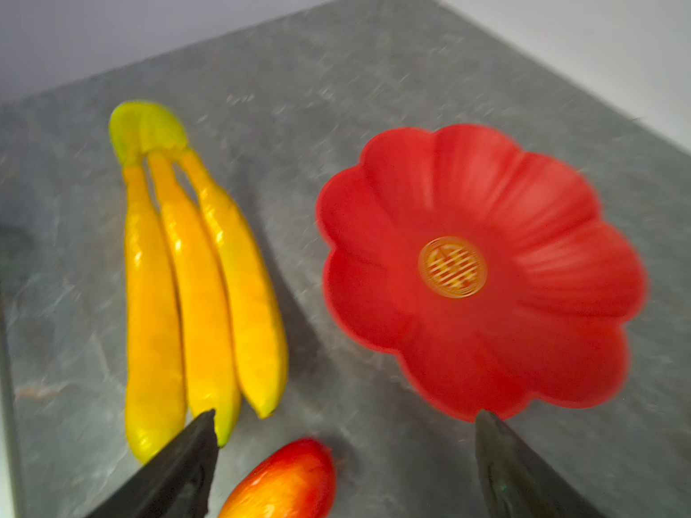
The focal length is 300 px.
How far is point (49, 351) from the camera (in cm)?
24.3
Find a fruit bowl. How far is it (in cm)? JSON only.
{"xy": [482, 275], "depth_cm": 27.8}
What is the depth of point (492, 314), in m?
0.261
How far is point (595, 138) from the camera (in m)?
0.381
